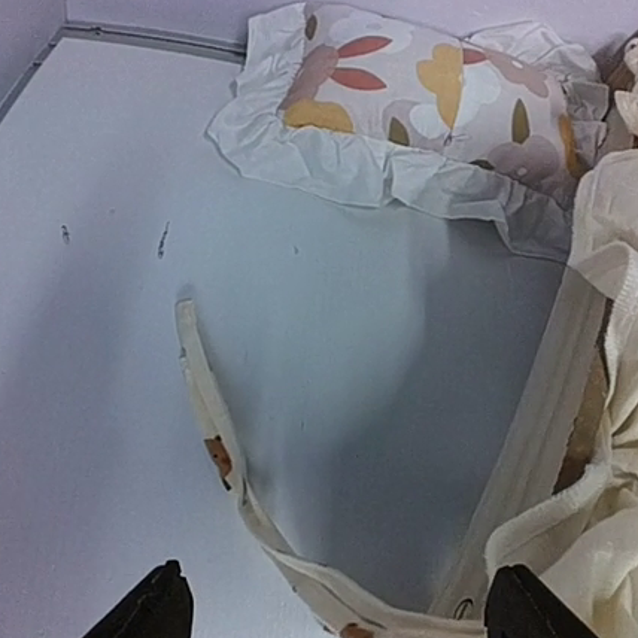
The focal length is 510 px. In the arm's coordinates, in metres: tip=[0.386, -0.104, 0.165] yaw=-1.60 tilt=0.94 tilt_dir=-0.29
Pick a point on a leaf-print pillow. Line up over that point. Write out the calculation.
Leaf-print pillow: pixel (404, 99)
Where the gripper would land: (240, 576)
Gap right in the picture ≈ 0.071 m
Gap up in the picture ≈ 0.284 m
Picture right, in the arm's axes = (cos(yaw), sin(yaw)) = (cos(-1.60), sin(-1.60)) = (-0.029, -1.000)
Picture up, in the arm's axes = (-sin(yaw), cos(yaw)) = (1.000, -0.029)
Move = gap right × picture right + gap up × picture up = 0.071 × (-0.029, -1.000) + 0.284 × (1.000, -0.029) = (0.282, -0.079) m
Goal = tip + move = (0.386, -0.104) + (0.282, -0.079) = (0.668, -0.183) m
Length of the move = √(0.282² + (-0.079)²) = 0.293 m
Lined up before moving (within 0.02 m)? 0.293 ≥ 0.02, so no
